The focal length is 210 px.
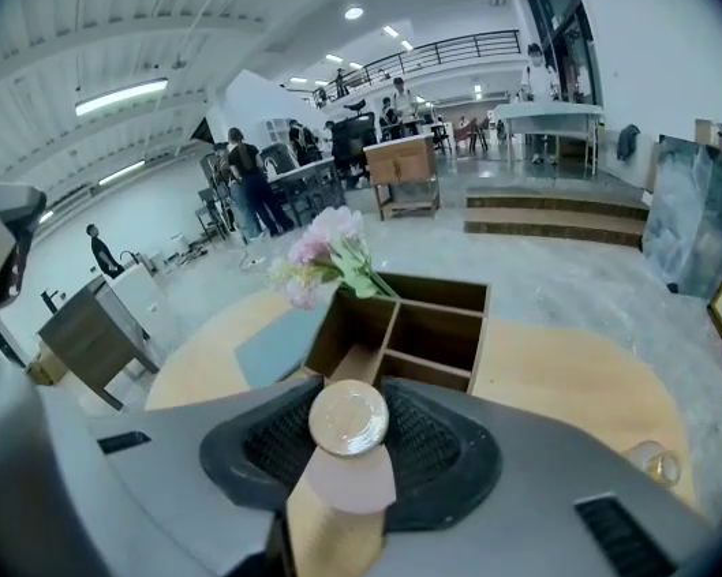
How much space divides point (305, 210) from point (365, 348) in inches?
120.98

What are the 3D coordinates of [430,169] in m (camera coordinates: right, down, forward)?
(0.642, -1.068, 1.652)

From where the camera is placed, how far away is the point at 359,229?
0.861 feet

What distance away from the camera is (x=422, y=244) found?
5.076 feet

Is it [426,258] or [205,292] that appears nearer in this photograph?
[426,258]

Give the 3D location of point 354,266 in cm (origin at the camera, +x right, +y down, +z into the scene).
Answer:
(-0.8, -2.7, 25.6)

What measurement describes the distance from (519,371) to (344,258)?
0.28 meters

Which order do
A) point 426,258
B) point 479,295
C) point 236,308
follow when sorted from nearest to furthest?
point 479,295 → point 236,308 → point 426,258

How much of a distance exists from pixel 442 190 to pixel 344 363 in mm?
2252

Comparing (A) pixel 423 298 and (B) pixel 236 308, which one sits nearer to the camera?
(A) pixel 423 298

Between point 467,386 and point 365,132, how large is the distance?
3.33 meters

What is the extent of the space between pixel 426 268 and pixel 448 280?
1.12 metres

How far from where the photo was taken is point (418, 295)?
0.28m

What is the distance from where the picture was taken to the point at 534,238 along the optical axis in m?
1.23

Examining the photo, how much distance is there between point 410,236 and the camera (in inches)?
67.60

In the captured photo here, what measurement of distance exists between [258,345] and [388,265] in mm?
1170

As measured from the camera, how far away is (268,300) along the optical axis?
546 millimetres

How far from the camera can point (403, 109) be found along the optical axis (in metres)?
3.06

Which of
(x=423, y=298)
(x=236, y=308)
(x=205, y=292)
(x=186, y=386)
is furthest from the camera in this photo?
(x=205, y=292)

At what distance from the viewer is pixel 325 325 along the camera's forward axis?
272mm

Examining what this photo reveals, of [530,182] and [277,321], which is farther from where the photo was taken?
[530,182]

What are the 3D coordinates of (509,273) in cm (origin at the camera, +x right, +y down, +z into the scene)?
(86.2, -7.7, 105.2)

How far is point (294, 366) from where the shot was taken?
1.066ft
